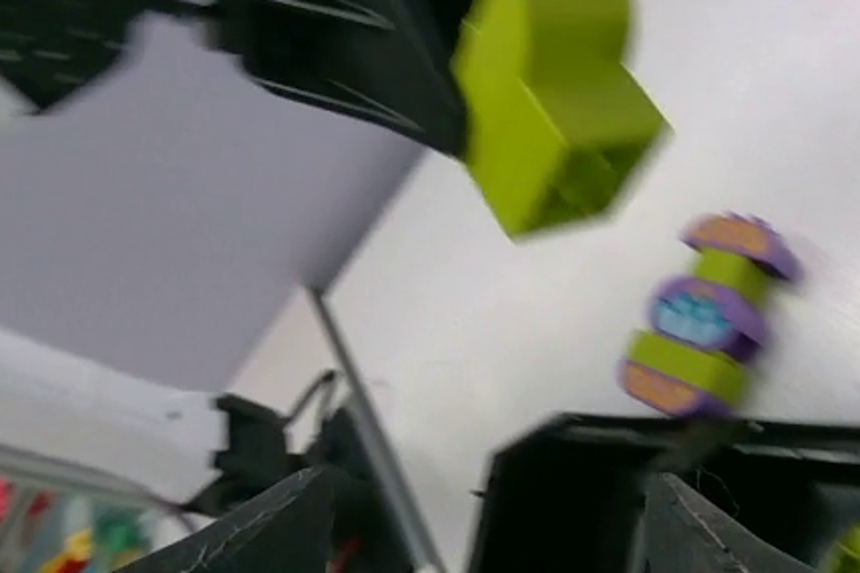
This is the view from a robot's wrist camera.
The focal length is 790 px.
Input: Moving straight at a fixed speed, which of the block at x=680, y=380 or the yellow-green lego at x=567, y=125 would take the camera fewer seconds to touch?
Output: the yellow-green lego
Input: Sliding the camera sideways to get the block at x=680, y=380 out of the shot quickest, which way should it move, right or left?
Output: left
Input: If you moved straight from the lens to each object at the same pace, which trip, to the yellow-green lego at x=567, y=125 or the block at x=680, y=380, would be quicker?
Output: the yellow-green lego
